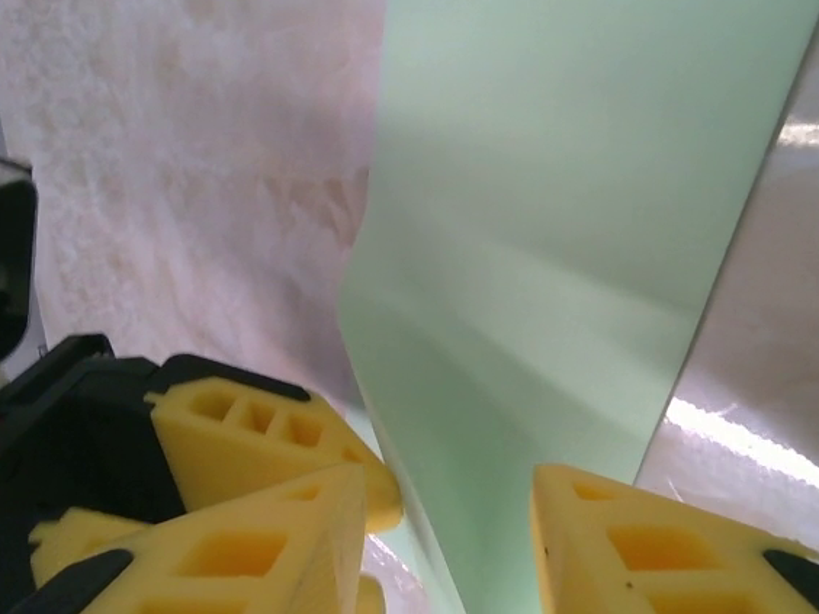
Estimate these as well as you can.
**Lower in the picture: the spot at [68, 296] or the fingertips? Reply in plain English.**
The fingertips are lower in the picture.

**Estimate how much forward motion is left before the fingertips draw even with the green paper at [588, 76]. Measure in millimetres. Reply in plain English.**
44 millimetres or so.

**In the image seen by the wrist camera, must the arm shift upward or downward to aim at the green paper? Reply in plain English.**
Direction: up.

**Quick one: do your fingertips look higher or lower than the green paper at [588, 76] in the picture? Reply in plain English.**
In the picture, the fingertips appear lower than the green paper at [588, 76].

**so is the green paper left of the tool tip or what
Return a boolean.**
False

